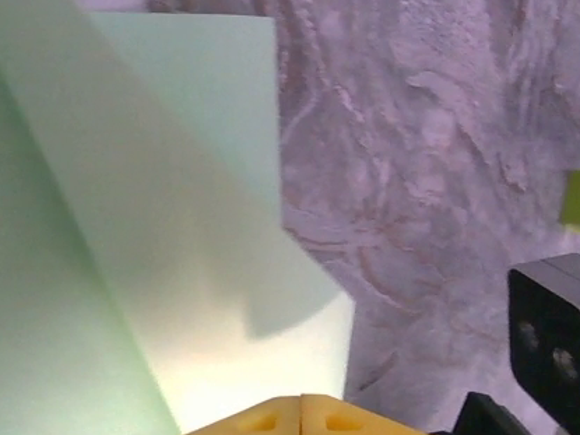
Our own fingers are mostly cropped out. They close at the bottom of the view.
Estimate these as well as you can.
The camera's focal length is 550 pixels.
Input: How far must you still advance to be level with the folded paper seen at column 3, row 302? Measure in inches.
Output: About 0.6 in, forward only.
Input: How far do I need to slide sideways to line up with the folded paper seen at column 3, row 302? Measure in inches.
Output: Maybe 2.2 in to the left.
